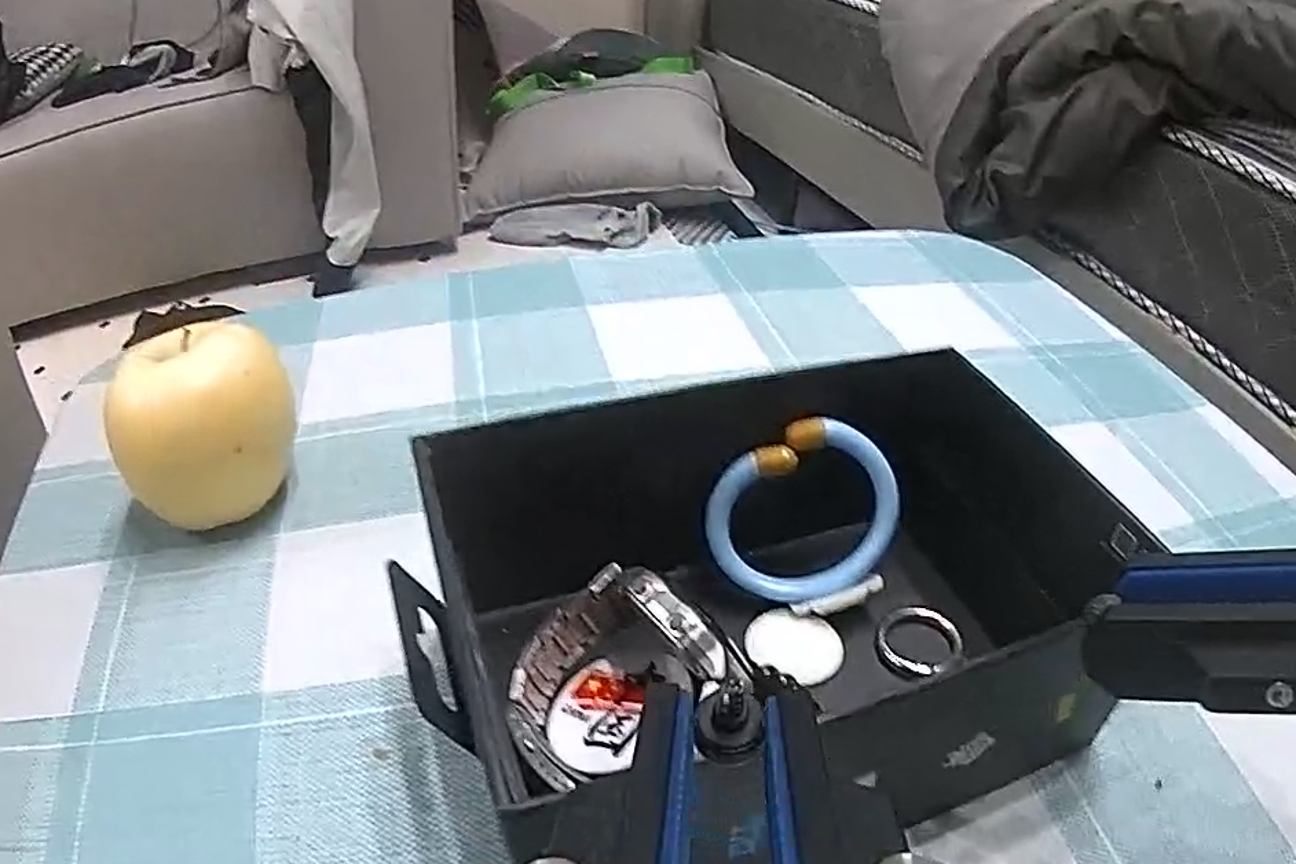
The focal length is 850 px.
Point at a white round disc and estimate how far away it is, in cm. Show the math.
Location: (786, 641)
Opposite edges: (750, 622), (840, 664)
Span in the image = √((840 − 750)² + (664 − 622)²) = 99 px
Physical span ≈ 3.1 cm
Distance from the camera = focal length × physical span ÷ span in the image = 850 × 3.1 ÷ 99 = 26.6 cm
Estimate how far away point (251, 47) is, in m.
0.951
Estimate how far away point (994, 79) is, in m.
0.747
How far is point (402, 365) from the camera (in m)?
0.376
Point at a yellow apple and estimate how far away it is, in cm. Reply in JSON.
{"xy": [197, 418], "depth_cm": 24.3}
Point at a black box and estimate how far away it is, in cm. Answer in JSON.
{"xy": [1007, 542], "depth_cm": 25.8}
